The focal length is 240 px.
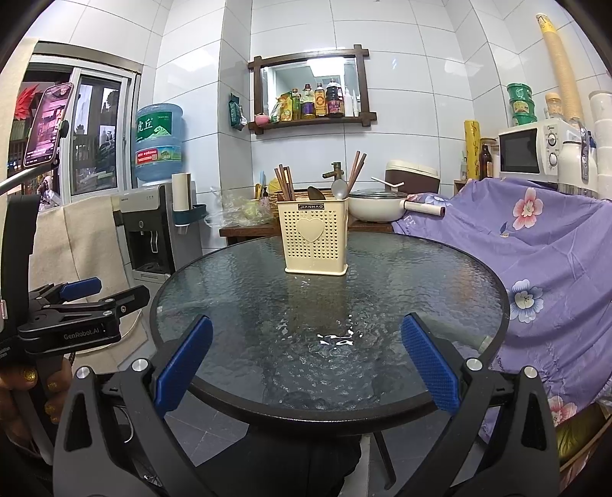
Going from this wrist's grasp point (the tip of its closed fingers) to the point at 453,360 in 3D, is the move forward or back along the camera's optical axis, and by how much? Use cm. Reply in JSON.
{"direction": "back", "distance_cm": 5.8}

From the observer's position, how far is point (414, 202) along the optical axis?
934 millimetres

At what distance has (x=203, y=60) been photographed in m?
0.903

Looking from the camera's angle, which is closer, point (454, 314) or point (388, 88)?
point (454, 314)

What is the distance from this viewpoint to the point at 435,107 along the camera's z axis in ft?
3.662

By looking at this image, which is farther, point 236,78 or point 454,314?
point 236,78

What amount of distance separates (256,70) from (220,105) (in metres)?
0.499

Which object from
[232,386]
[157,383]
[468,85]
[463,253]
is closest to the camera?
[157,383]

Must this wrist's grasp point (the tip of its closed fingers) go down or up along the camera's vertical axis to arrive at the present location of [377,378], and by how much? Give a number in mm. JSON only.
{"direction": "down", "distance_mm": 103}

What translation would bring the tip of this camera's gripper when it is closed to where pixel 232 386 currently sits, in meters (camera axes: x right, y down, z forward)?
(-0.079, 0.113, 0.083)

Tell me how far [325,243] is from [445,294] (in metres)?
0.257

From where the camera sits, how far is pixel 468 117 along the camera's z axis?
1.076 m

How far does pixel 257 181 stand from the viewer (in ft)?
4.814

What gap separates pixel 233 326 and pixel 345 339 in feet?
0.540

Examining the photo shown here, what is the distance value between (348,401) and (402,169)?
1.118m

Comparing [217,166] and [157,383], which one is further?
[217,166]

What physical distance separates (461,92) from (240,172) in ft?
5.011

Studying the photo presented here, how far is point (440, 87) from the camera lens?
3.477 ft

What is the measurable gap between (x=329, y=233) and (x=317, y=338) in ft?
0.754

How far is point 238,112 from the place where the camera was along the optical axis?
3.612 feet

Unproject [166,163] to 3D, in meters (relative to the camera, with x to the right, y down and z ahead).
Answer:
(-0.660, -0.395, 0.928)

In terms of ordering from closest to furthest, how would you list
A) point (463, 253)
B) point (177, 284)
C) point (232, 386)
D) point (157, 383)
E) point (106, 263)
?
point (157, 383) → point (232, 386) → point (177, 284) → point (463, 253) → point (106, 263)

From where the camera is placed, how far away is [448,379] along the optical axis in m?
0.065

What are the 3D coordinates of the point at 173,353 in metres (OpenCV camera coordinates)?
(-0.052, 0.042, 0.075)

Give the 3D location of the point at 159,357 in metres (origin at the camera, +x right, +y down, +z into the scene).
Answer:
(-0.056, 0.043, 0.071)

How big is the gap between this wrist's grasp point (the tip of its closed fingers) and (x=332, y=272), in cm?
36.7

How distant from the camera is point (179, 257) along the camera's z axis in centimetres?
101.2
